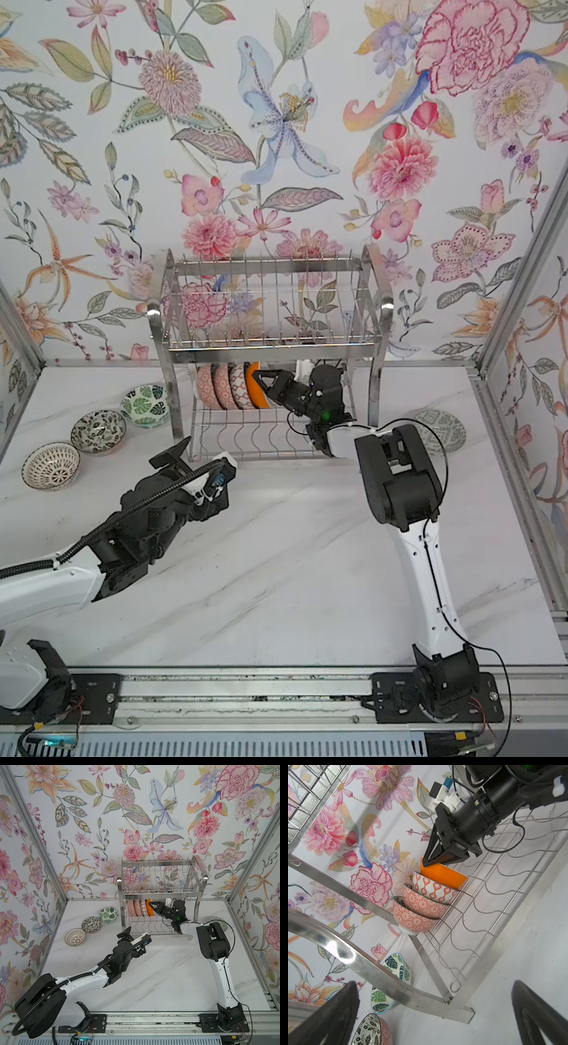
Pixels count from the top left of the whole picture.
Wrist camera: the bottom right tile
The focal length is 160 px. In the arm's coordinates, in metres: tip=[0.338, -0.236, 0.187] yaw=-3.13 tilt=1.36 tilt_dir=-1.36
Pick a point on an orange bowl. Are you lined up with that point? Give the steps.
Orange bowl: at (443, 878)
Where the gripper would land if lowered vertically: (537, 1032)
Offset right in the image ≈ -0.041 m
Offset up in the image ≈ 0.216 m
Image right, in the arm's axes = (cos(yaw), sin(yaw)) = (cos(-3.13), sin(-3.13)) = (-1.000, -0.012)
Image up, in the arm's axes = (-sin(yaw), cos(yaw)) = (0.012, -1.000)
Move = offset right × image right + offset up × image up = -0.041 × (-1.000, -0.012) + 0.216 × (0.012, -1.000) = (0.044, -0.216) m
New position = tip + move = (0.338, -0.236) + (0.044, -0.216) = (0.382, -0.452) m
Distance to move = √(0.044² + (-0.216)²) = 0.220 m
Lined up (within 0.02 m)? 0.220 ≥ 0.02, so no
